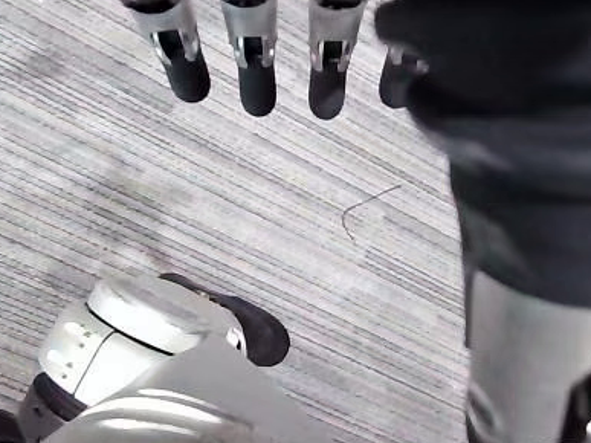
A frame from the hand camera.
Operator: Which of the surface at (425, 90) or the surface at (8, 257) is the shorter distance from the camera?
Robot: It's the surface at (425, 90).
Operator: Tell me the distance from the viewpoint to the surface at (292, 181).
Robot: About 61.7 cm from the camera.
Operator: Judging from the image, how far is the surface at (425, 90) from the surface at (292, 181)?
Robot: Straight line: 55.1 cm.
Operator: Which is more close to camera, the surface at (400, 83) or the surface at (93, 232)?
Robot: Should be the surface at (400, 83).
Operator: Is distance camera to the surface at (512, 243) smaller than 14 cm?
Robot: Yes
